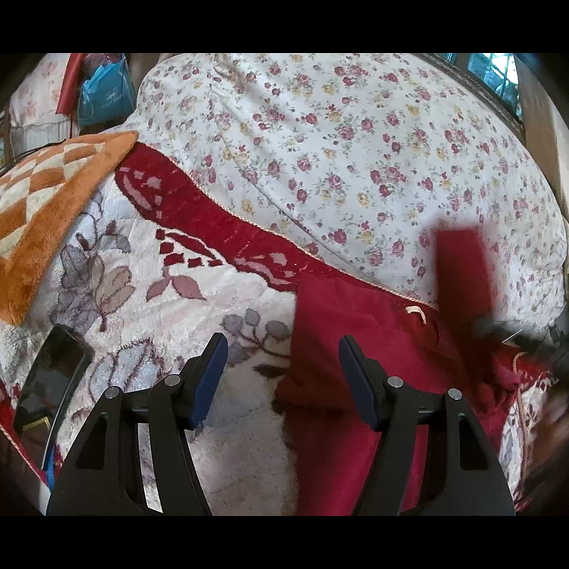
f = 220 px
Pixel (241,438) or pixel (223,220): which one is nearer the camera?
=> pixel (241,438)
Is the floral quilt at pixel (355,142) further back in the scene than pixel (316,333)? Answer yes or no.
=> Yes
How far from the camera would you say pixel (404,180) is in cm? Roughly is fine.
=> 32
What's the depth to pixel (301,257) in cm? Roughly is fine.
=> 36
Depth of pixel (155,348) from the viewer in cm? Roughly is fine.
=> 18
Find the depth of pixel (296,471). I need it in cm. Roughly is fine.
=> 13
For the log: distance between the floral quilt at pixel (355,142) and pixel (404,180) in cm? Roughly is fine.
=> 11
